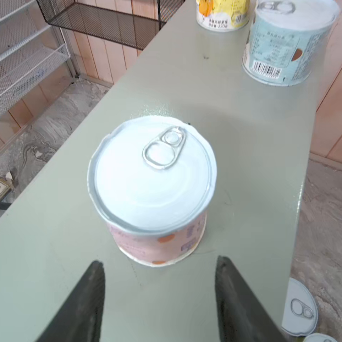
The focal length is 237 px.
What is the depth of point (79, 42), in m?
0.807
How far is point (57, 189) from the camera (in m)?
0.204
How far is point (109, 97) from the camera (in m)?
0.265
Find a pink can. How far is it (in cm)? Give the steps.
Location: (151, 187)
Edge pixels: (87, 173), (208, 204)
Apparent size = √((208 − 87)² + (204 − 173)²) = 125 px
Real size ≈ 6.9 cm
Distance = focal length × real size ÷ apparent size = 237 × 6.9 ÷ 125 = 13.1 cm
